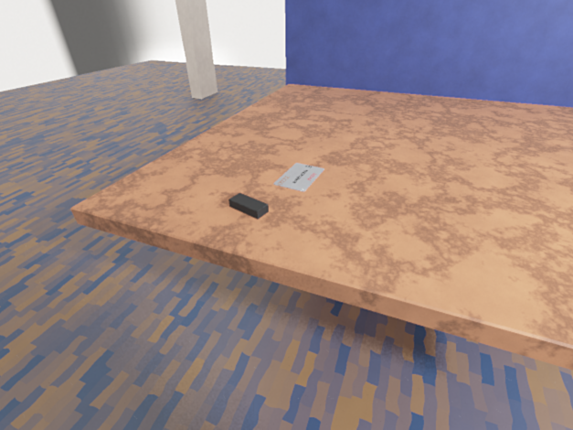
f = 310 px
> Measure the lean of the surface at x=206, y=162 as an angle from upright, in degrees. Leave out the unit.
90
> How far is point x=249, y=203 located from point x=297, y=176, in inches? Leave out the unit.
4.8
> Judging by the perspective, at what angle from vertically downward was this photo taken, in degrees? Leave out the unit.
55
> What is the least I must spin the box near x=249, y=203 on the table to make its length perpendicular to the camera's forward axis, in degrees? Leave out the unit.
37
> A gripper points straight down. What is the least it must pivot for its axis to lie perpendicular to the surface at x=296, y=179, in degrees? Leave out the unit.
0
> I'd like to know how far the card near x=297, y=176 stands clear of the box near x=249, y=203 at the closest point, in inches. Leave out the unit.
2.5
